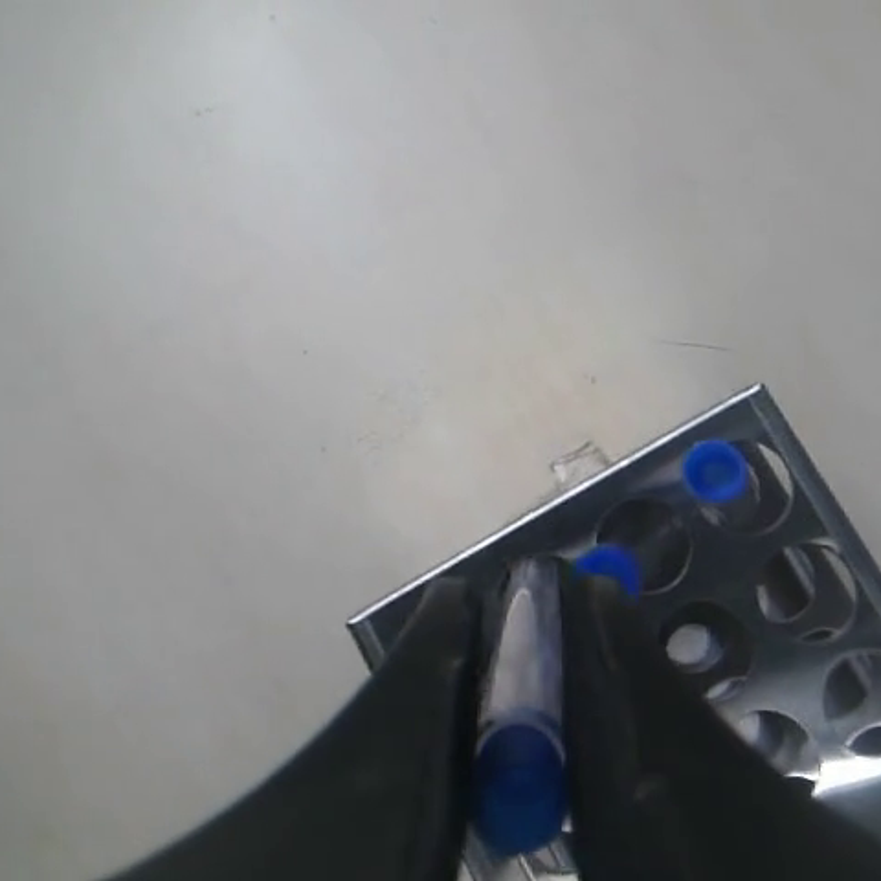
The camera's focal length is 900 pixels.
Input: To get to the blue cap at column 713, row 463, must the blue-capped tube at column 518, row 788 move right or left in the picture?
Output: right
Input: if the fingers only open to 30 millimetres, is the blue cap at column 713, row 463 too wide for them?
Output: no
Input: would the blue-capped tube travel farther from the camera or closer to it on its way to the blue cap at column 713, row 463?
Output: farther
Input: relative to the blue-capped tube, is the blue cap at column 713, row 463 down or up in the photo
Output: up
